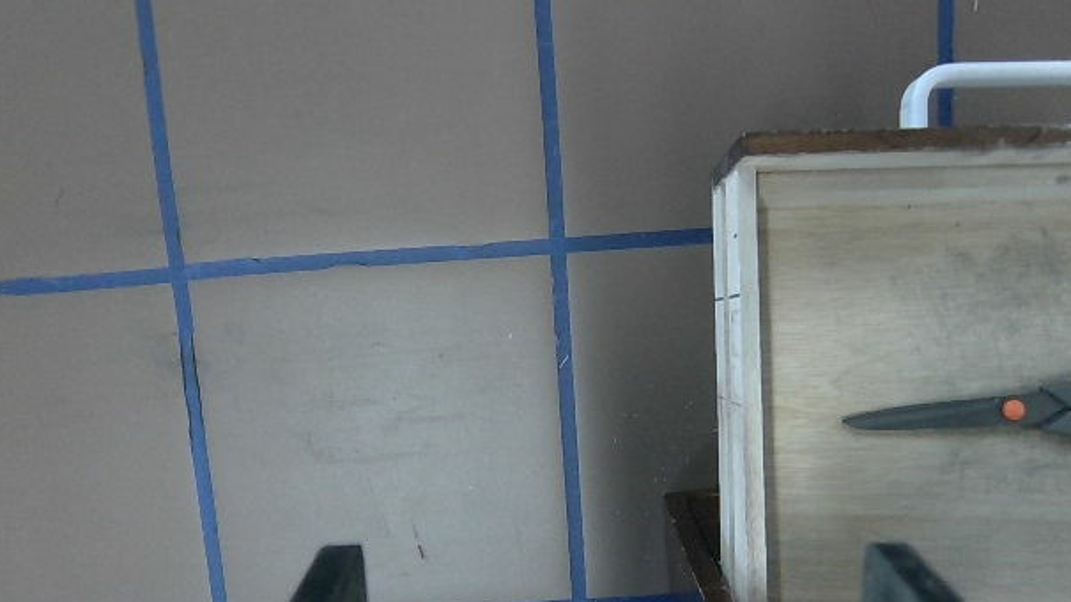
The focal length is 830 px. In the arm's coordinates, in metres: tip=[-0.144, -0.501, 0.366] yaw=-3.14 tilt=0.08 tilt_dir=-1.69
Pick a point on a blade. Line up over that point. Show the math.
Blade: at (978, 411)
Spot straight below the gripper: (580, 337)
Offset right in the image ≈ 0.189 m
Offset up in the image ≈ -0.024 m
Image right, in the arm's axes = (cos(yaw), sin(yaw)) = (cos(-3.14), sin(-3.14)) = (-1.000, -0.002)
Image up, in the arm's axes = (-sin(yaw), cos(yaw)) = (0.002, -1.000)
Move = offset right × image right + offset up × image up = 0.189 × (-1.000, -0.002) + (-0.024) × (0.002, -1.000) = (-0.189, 0.024) m
Goal = tip + move = (-0.144, -0.501) + (-0.189, 0.024) = (-0.333, -0.477) m
Length of the move = √((-0.189)² + 0.024²) = 0.191 m
Lined up already (within 0.02 m)? 0.191 ≥ 0.02, so no
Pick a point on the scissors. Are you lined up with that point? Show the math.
Scissors: at (1068, 408)
Spot straight below the gripper: (580, 337)
Offset right in the image ≈ 0.232 m
Offset up in the image ≈ -0.022 m
Image right, in the arm's axes = (cos(yaw), sin(yaw)) = (cos(-3.14), sin(-3.14)) = (-1.000, -0.002)
Image up, in the arm's axes = (-sin(yaw), cos(yaw)) = (0.002, -1.000)
Move = offset right × image right + offset up × image up = 0.232 × (-1.000, -0.002) + (-0.022) × (0.002, -1.000) = (-0.232, 0.022) m
Goal = tip + move = (-0.144, -0.501) + (-0.232, 0.022) = (-0.376, -0.479) m
Length of the move = √((-0.232)² + 0.022²) = 0.233 m
Lined up (within 0.02 m)? 0.233 ≥ 0.02, so no
